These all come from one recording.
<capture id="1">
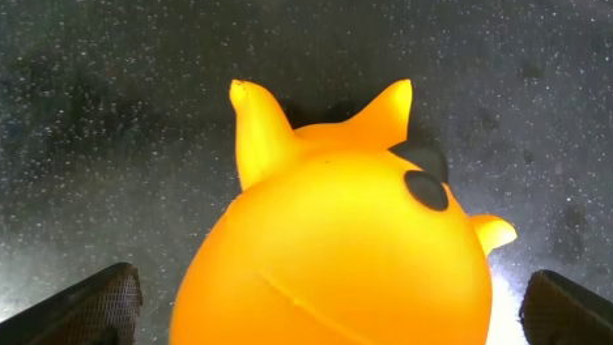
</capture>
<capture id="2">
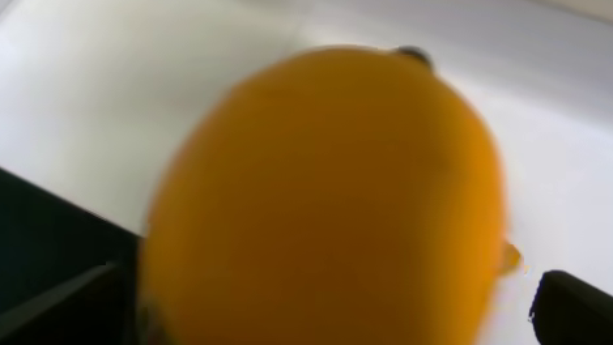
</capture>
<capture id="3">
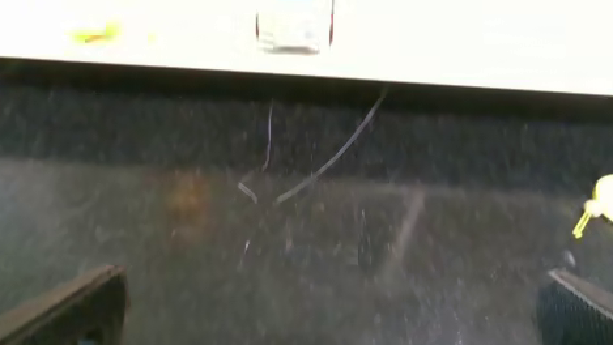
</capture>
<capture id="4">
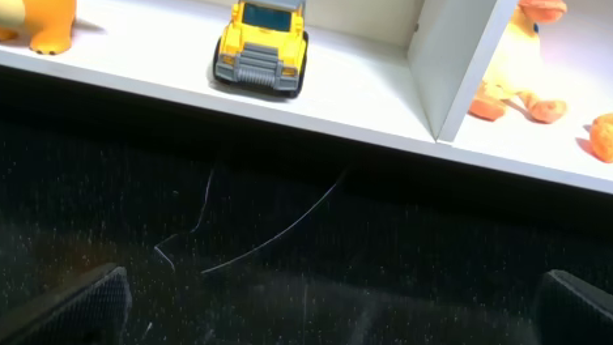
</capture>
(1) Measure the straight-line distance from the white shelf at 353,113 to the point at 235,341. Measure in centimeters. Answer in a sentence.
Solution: The Euclidean distance from the white shelf at 353,113 to the point at 235,341 measures 17.0cm.
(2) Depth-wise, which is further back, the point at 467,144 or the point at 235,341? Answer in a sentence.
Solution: Checking the point at 467,144 against the point at 235,341, the farther from the camera turns out to be the point at 467,144.
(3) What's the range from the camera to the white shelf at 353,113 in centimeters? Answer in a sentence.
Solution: The photo places the white shelf at 353,113 at a depth of 30.6cm.
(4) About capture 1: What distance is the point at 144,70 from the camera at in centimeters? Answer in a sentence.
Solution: Measured from the camera, the point at 144,70 is 19.9cm away.
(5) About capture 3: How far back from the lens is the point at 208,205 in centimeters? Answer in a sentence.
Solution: The depth at the point at 208,205 is 36.9cm.
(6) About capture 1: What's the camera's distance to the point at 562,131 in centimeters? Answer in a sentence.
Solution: From where the picture was taken, the point at 562,131 is about 18.2cm away.
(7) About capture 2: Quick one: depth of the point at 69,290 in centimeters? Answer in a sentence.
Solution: Along the camera's viewing axis, the point at 69,290 is 8.3cm out.
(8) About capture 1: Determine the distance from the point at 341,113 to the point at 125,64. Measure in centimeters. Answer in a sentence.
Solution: Measured in 3D, the distance from the point at 341,113 to the point at 125,64 is 10.5cm.
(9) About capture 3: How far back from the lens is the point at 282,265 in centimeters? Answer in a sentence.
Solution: Relative to the camera, the point at 282,265 sits at a depth of 33.5cm.
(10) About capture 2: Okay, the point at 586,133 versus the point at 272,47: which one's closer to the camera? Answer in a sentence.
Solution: Between the point at 586,133 and the point at 272,47, the one closer to the camera is the point at 586,133.
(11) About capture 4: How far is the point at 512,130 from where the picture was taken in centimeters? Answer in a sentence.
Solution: The distance from the camera to the point at 512,130 is 33.6cm.
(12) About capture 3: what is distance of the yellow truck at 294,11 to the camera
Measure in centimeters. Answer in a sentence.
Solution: The camera is separated from the yellow truck at 294,11 by 31.5cm.
